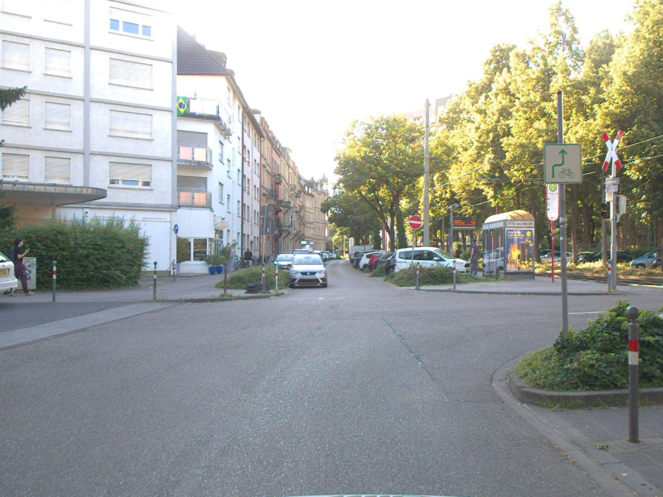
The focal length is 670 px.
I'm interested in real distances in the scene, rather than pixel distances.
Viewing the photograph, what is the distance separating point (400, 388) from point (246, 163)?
6134 centimetres

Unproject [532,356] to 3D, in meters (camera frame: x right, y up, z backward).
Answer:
(2.45, -1.26, -8.19)

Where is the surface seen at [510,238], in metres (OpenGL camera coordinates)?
(7.92, 0.42, -29.70)

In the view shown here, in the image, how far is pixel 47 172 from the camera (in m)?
38.1

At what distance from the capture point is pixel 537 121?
1823 inches

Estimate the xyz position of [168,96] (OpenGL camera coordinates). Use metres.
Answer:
(-10.11, 9.01, -41.96)

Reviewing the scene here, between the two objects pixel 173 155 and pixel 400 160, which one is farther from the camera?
pixel 400 160

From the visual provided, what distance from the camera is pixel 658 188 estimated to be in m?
36.1

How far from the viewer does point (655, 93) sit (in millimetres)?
34275

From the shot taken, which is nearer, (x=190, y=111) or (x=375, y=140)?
(x=190, y=111)

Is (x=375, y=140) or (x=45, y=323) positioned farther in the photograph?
(x=375, y=140)

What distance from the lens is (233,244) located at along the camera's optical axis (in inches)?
2342

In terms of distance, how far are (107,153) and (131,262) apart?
15.0 m

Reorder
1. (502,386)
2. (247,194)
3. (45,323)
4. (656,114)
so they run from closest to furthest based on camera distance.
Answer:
(502,386), (45,323), (656,114), (247,194)

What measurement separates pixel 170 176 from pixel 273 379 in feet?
118

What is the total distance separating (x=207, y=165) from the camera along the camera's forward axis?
47458 millimetres

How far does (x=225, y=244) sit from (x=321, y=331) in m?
41.7

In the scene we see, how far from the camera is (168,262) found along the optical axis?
41851mm

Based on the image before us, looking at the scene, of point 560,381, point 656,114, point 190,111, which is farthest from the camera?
point 190,111

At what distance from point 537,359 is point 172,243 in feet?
119

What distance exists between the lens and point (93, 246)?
2462 centimetres

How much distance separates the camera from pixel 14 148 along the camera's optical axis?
36.9 m

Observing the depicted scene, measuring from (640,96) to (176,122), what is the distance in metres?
26.6
